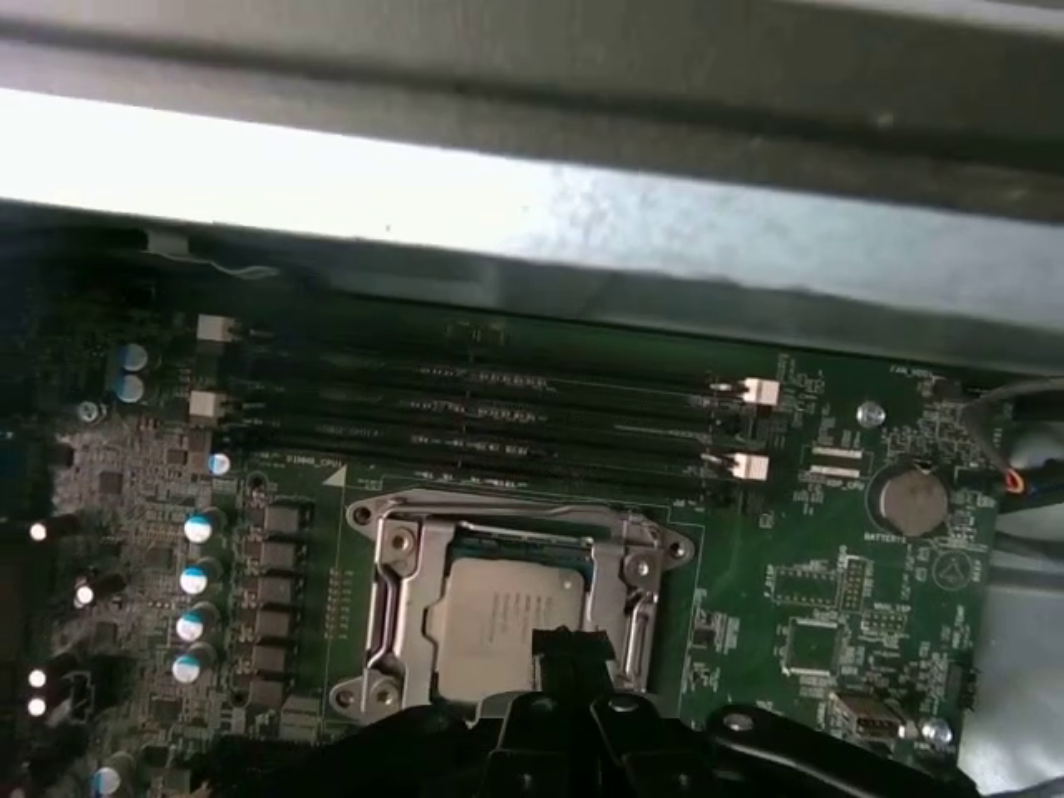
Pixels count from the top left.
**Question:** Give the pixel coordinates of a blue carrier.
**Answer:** I can't see the blue carrier here.

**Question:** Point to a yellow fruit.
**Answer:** I'd need a view that shows the yellow fruit, and this one doesn't.

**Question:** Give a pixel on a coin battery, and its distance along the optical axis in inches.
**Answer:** (910, 496), 7.6 inches

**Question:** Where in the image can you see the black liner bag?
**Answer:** This photo doesn't show any black liner bag.

